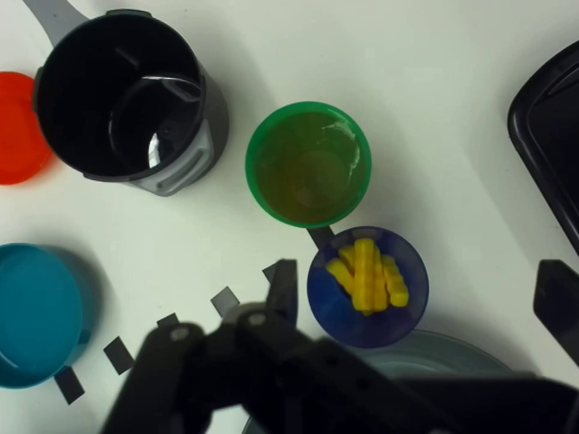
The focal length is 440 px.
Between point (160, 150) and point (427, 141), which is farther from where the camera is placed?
point (160, 150)

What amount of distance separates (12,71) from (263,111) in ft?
0.739

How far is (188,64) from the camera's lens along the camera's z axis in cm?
34.4

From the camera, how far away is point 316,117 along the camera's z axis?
0.282m

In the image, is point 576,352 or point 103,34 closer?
point 576,352

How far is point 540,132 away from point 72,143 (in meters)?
0.345

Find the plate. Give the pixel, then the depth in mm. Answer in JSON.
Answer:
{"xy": [442, 355], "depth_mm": 309}

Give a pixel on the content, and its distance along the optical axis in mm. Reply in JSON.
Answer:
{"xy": [364, 274], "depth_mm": 304}

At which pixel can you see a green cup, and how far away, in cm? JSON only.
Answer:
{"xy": [309, 163], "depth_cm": 35.1}

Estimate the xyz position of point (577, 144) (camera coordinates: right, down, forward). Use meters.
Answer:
(0.222, -0.056, 0.324)

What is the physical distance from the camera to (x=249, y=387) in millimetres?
118

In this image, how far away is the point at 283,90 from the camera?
367mm

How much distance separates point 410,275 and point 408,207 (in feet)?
0.253

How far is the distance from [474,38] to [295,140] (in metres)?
0.170

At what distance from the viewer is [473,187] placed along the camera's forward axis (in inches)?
13.37

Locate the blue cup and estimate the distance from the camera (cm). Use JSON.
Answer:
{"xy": [357, 328], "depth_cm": 29.9}

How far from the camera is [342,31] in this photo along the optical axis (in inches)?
14.17

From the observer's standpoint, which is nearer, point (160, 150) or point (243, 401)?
point (243, 401)

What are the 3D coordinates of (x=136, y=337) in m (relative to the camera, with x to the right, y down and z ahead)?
(-0.128, 0.102, 0.388)

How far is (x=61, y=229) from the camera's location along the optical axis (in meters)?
0.401

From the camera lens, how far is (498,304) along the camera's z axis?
33.3cm
